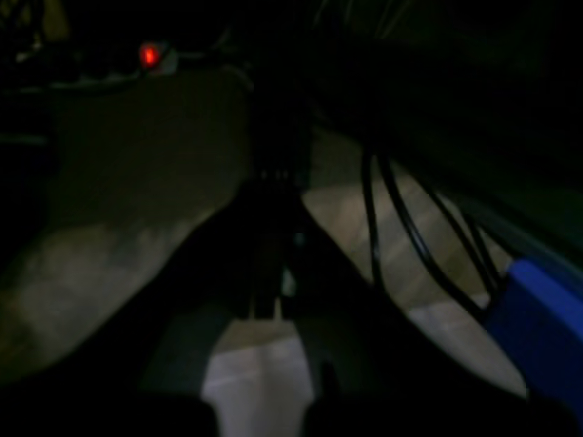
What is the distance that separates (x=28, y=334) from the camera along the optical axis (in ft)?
2.209

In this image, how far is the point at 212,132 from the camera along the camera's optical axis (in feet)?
1.840

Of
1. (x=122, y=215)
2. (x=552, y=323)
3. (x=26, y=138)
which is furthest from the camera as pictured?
(x=122, y=215)

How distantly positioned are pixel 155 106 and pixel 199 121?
74 millimetres

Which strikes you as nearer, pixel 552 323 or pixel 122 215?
pixel 552 323

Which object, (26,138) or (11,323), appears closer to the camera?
(26,138)

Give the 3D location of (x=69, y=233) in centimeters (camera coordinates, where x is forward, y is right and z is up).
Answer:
(58.0, -41.6, -2.8)

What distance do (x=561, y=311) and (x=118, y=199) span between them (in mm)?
606

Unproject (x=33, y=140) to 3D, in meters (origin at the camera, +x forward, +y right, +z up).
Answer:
(0.471, -0.396, 0.121)

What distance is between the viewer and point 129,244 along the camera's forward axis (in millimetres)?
627

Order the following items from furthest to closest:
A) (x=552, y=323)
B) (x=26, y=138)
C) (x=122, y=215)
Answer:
(x=122, y=215) → (x=26, y=138) → (x=552, y=323)

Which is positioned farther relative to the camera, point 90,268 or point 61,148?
point 90,268

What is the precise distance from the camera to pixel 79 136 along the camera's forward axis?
0.505 meters

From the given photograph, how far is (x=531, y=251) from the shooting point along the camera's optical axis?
0.170 meters

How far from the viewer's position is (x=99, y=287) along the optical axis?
0.663 metres

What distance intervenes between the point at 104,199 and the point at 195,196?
162mm

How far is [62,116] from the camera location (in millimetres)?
481

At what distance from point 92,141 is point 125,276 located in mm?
292

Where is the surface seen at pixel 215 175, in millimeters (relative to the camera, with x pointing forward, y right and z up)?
(605, -141, 81)

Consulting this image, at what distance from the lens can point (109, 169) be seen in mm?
541

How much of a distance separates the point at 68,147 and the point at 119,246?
0.689 feet

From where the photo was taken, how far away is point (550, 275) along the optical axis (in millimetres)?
166

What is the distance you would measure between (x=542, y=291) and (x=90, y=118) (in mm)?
581
